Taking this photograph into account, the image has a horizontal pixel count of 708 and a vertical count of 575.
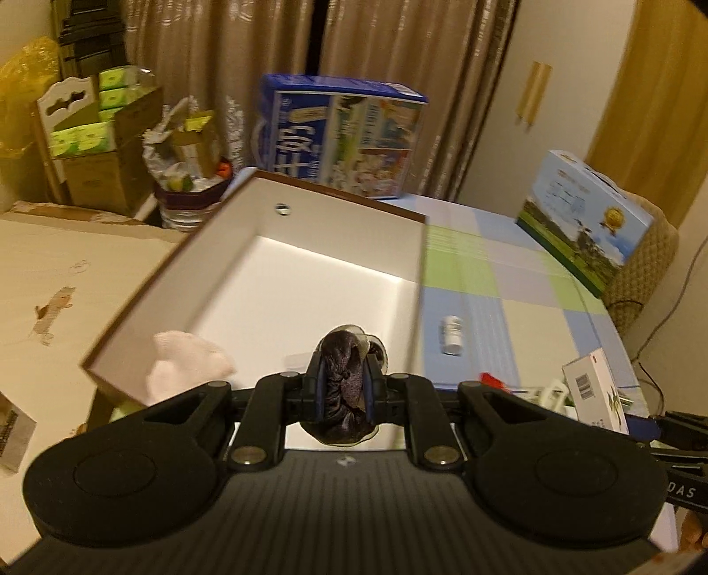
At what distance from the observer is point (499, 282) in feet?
1.734

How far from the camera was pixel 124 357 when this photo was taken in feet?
0.778

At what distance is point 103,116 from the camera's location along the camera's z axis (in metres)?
0.904

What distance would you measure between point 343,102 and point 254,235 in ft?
0.816

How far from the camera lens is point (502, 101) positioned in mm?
1080

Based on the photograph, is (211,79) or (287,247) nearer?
(287,247)

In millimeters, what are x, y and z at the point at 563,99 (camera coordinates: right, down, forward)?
(602, -504, 667)

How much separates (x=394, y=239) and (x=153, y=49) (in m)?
1.647

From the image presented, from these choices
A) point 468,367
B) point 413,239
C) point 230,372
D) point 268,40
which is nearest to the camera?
point 230,372

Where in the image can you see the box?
(310, 248)

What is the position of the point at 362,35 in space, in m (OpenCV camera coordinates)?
(0.066, -1.038, 1.115)

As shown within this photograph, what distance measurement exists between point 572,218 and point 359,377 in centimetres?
65.7

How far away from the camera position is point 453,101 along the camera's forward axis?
47.92 inches

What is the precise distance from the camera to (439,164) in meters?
1.427

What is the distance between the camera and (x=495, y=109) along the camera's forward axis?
45.30 inches

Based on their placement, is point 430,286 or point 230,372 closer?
point 230,372

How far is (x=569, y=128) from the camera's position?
651mm

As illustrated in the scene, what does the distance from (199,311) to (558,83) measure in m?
1.048
